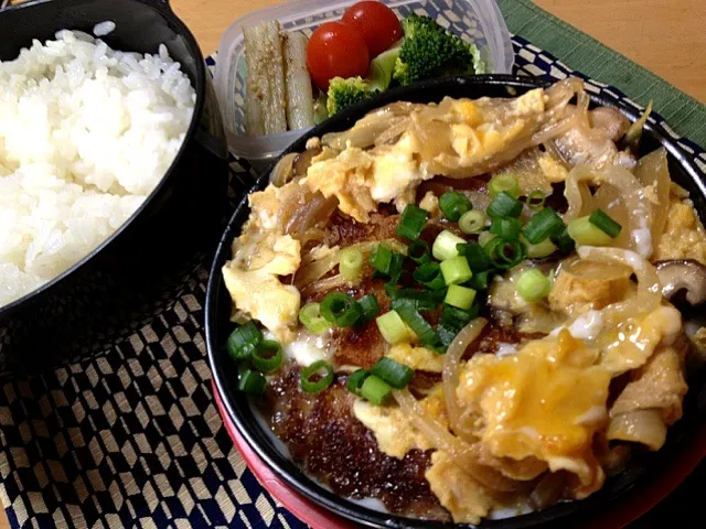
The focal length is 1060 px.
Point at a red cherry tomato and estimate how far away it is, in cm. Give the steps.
Location: (335, 53)
Endpoints: (309, 69), (362, 39)
Apparent size = √((362 - 309)² + (69 - 39)²) = 61 px
True size ≈ 2.8 cm
Distance from the camera = focal length × true size / apparent size = 1060 × 2.8 / 61 = 48.7 cm
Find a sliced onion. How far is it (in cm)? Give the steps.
Location: (452, 445)
Endpoints: (393, 393), (509, 492)
Apparent size = √((509 - 393)² + (492 - 393)²) = 153 px
True size ≈ 4.4 cm
Distance from the camera = focal length × true size / apparent size = 1060 × 4.4 / 153 = 30.5 cm
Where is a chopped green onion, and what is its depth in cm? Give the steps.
Location: (415, 320)
Endpoints: (397, 300), (432, 342)
Apparent size = √((432 - 397)² + (342 - 300)²) = 55 px
True size ≈ 1.7 cm
Distance from the camera = focal length × true size / apparent size = 1060 × 1.7 / 55 = 32.8 cm
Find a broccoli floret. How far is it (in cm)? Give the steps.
Location: (432, 52)
Endpoints: (402, 47), (482, 62)
Apparent size = √((482 - 402)² + (62 - 47)²) = 81 px
True size ≈ 3.6 cm
Distance from the camera = focal length × true size / apparent size = 1060 × 3.6 / 81 = 47.1 cm
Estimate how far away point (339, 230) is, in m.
0.364
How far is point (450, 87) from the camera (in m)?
0.390
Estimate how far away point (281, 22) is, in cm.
51.5
